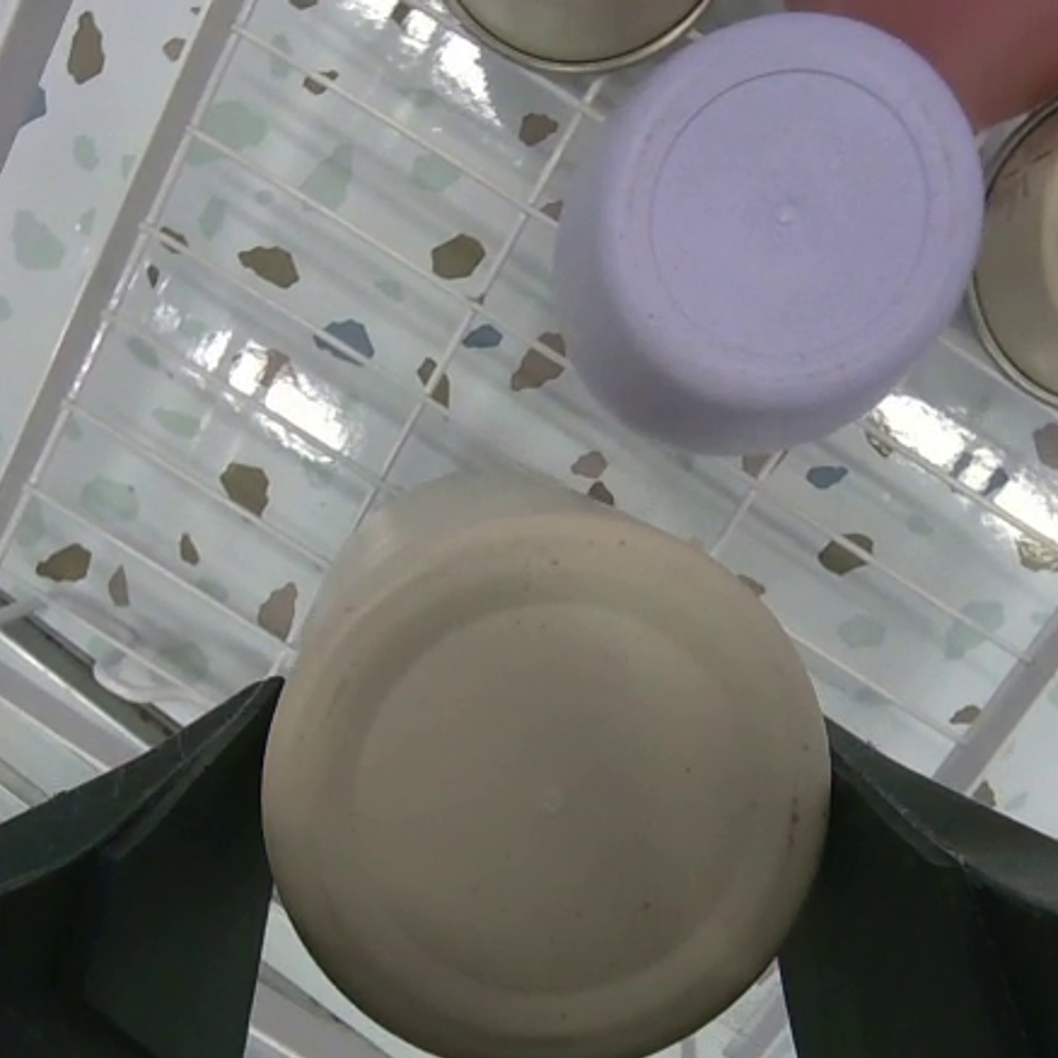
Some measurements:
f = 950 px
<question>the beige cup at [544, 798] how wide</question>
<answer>0.064 m</answer>
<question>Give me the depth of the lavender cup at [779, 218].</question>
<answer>0.127 m</answer>
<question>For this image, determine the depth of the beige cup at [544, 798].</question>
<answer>0.106 m</answer>
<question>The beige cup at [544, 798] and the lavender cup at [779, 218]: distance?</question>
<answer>0.083 m</answer>
